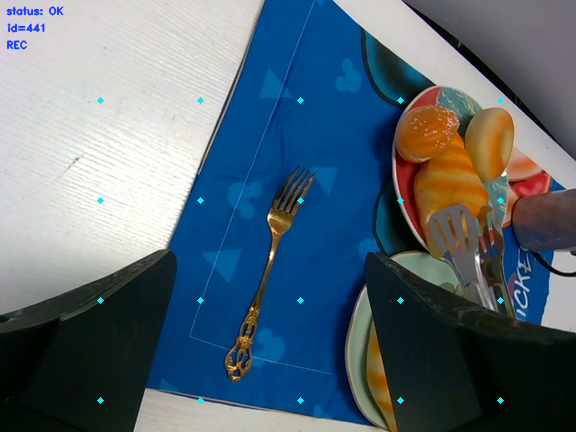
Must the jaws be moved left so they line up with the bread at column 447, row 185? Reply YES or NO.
NO.
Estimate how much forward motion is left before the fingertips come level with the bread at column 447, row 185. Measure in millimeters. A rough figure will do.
185
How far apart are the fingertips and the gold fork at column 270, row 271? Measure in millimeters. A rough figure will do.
186
